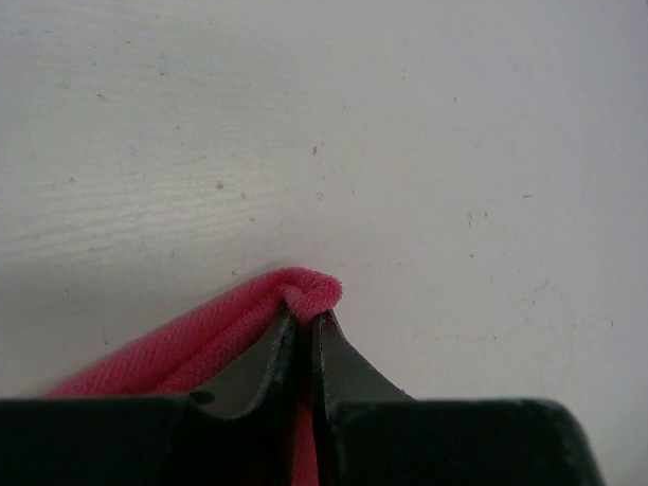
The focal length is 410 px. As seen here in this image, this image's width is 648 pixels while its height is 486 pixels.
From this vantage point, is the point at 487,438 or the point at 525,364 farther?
the point at 525,364

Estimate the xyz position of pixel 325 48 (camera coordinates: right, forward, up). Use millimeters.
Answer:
(1, 176, 83)

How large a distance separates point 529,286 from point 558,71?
0.165 m

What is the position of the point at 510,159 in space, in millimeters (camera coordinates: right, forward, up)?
(114, 249, 51)

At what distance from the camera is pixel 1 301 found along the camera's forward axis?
10.8 cm

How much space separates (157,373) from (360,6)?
17.6cm

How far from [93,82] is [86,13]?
0.021 metres

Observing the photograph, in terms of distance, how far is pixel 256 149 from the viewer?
154 millimetres

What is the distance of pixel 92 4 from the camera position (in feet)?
0.417

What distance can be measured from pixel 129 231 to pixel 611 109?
0.389 m

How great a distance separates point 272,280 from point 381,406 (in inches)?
4.54

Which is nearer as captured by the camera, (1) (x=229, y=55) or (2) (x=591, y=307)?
(1) (x=229, y=55)

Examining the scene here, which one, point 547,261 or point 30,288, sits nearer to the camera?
point 30,288

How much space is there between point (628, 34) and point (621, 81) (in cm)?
6.0

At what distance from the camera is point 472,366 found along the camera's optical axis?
212 millimetres

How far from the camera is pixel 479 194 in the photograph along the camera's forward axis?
22.8 centimetres

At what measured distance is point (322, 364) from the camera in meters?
0.091

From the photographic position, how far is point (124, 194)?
5.02 inches

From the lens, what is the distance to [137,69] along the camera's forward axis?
0.436 ft

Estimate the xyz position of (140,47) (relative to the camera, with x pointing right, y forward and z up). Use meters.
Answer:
(-0.060, 0.134, 0.064)

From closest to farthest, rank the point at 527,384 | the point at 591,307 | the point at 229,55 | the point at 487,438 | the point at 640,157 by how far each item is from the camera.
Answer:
the point at 487,438, the point at 229,55, the point at 527,384, the point at 591,307, the point at 640,157

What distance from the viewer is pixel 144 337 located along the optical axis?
0.415 feet

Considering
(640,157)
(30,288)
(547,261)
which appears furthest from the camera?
(640,157)
